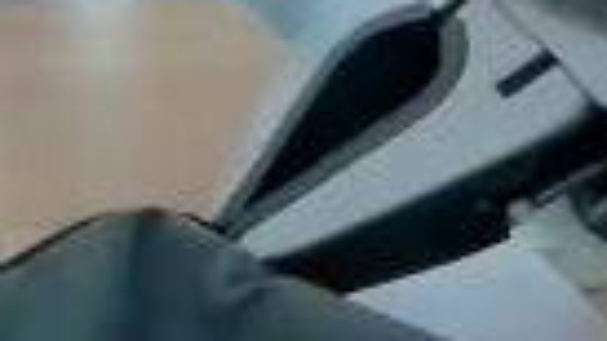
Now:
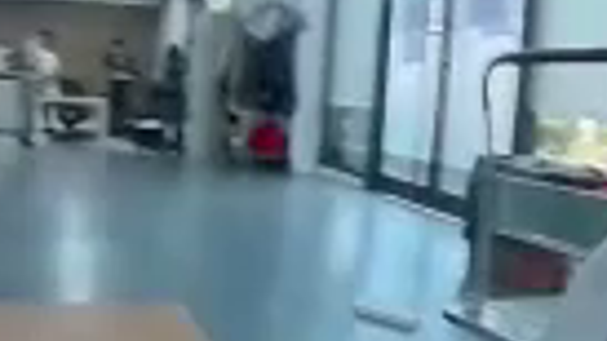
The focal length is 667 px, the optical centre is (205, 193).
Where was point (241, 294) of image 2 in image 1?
hidden
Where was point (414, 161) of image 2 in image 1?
out of view
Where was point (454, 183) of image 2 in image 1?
out of view
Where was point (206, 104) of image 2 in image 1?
out of view
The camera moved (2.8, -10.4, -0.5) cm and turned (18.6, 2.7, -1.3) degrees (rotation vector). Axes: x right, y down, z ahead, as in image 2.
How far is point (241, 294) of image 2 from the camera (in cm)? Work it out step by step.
In image 1: hidden, so can't triangulate
Estimated depth: about 251.5 cm
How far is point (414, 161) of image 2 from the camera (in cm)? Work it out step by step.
In image 1: out of view, so can't triangulate
Estimated depth: about 448.9 cm
